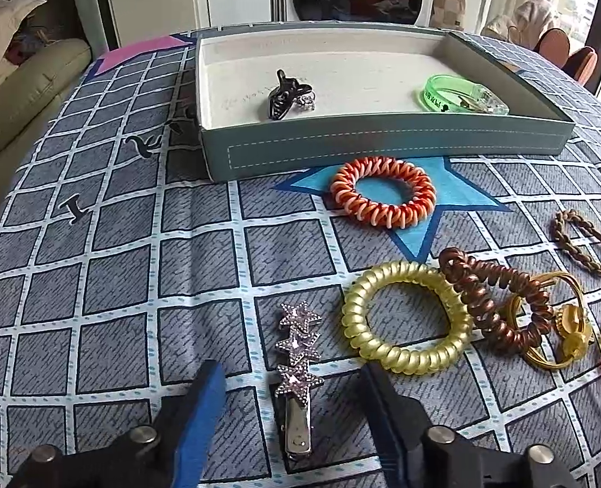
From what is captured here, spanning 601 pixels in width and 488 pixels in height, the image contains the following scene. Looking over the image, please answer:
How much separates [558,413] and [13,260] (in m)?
0.303

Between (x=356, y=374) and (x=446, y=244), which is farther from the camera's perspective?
(x=446, y=244)

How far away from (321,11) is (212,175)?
124.2 cm

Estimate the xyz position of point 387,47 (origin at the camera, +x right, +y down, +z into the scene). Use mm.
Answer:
(100, -229, 347)

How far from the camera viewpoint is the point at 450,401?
0.117m

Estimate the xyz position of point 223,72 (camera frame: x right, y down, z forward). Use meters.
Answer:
(-0.072, -0.165, 0.300)

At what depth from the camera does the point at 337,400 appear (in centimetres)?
11.7

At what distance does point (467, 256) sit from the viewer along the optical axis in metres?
0.150

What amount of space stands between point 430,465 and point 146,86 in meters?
0.364

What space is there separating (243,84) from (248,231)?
172mm

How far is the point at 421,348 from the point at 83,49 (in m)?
1.176

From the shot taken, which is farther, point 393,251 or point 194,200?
point 194,200

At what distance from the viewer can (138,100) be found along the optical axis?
10.94 inches

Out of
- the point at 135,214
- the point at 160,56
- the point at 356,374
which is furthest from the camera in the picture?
the point at 160,56

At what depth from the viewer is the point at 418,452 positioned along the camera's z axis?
0.221 feet

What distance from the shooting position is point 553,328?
0.134 metres

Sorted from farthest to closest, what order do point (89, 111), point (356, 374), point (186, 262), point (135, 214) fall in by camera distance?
1. point (89, 111)
2. point (135, 214)
3. point (186, 262)
4. point (356, 374)

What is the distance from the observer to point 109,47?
33.75 inches

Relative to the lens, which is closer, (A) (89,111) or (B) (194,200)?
(B) (194,200)

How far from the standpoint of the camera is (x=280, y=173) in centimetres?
19.9

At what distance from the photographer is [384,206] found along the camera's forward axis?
16.8 cm

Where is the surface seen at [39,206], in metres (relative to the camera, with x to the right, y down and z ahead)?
(-0.179, -0.031, 0.191)

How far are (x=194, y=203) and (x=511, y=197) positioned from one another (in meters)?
0.193
